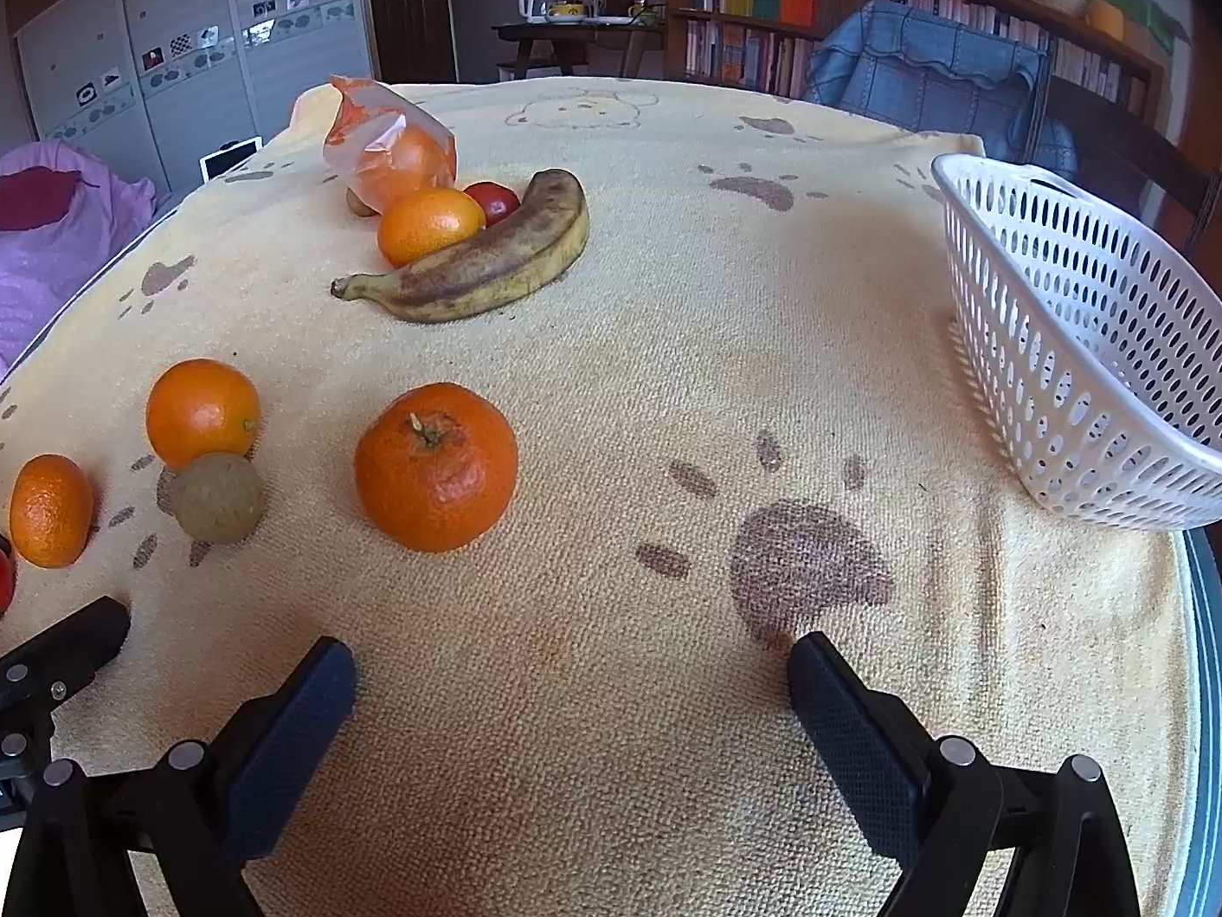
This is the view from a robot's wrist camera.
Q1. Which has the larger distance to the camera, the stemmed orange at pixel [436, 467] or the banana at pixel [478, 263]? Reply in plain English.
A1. Checking the stemmed orange at pixel [436, 467] against the banana at pixel [478, 263], the farther from the camera turns out to be the banana.

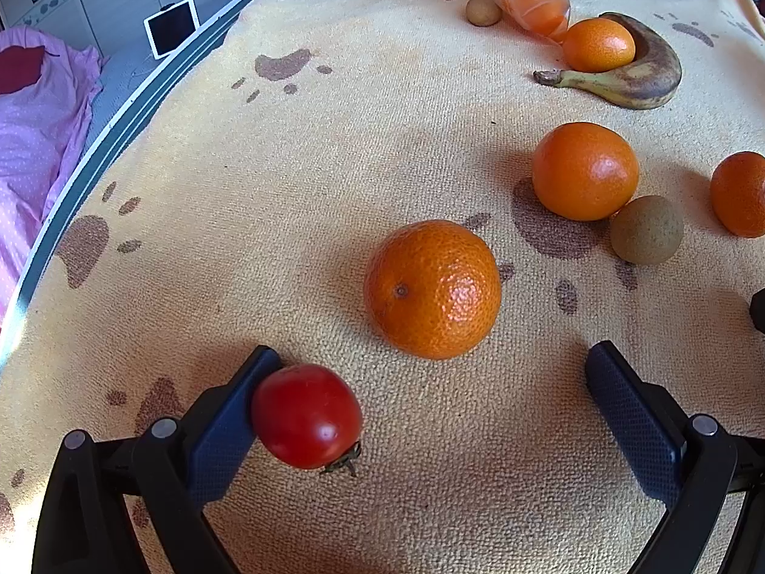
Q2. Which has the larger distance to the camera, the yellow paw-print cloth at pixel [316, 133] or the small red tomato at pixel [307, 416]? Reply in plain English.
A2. Checking the yellow paw-print cloth at pixel [316, 133] against the small red tomato at pixel [307, 416], the farther from the camera turns out to be the yellow paw-print cloth.

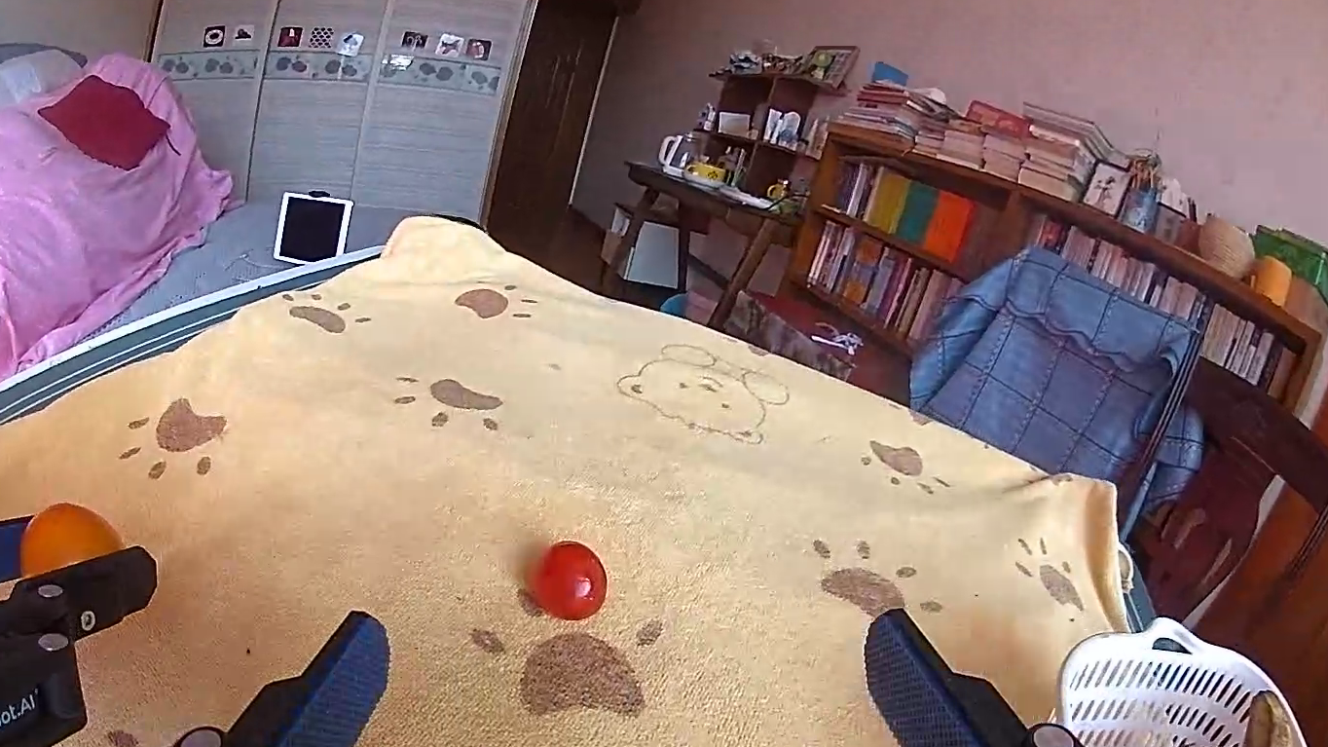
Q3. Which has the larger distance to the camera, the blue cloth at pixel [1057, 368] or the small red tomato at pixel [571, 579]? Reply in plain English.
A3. Checking the blue cloth at pixel [1057, 368] against the small red tomato at pixel [571, 579], the farther from the camera turns out to be the blue cloth.

